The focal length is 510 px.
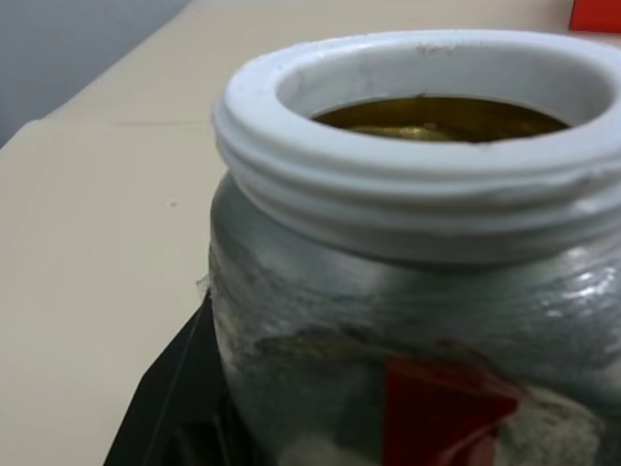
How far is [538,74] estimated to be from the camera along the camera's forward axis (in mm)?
63

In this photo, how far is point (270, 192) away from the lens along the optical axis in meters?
0.056

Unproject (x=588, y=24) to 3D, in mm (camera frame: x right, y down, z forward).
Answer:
(235, -176, 406)

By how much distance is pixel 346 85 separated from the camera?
2.67 inches

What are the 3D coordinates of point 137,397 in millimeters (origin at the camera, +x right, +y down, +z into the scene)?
(-21, 20, 64)

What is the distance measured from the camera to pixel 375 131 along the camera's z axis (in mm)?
71

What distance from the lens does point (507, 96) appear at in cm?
6.6

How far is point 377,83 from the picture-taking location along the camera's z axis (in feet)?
0.224

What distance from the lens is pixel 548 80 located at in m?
0.063

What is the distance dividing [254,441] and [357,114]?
0.147 ft

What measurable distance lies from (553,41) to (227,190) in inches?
1.81

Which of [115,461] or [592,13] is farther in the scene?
[592,13]

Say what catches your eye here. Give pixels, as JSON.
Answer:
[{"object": "red strip", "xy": [438, 437]}]

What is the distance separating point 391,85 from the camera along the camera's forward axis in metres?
0.068

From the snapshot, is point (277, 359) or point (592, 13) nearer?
point (277, 359)
